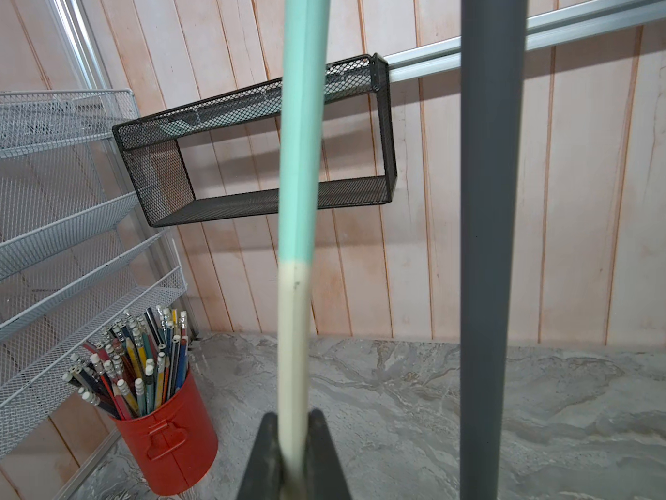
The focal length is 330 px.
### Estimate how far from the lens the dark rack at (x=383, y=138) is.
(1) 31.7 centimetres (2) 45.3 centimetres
(1)

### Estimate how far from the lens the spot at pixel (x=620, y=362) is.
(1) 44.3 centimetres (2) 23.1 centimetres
(1)

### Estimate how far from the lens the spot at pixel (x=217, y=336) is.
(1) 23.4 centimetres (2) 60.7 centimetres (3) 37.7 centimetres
(2)

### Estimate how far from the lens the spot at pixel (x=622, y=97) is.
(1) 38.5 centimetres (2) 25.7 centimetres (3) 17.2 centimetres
(1)

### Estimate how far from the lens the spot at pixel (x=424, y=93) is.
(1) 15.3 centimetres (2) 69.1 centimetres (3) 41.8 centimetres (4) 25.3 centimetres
(3)

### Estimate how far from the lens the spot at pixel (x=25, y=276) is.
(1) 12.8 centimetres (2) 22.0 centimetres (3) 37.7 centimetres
(3)

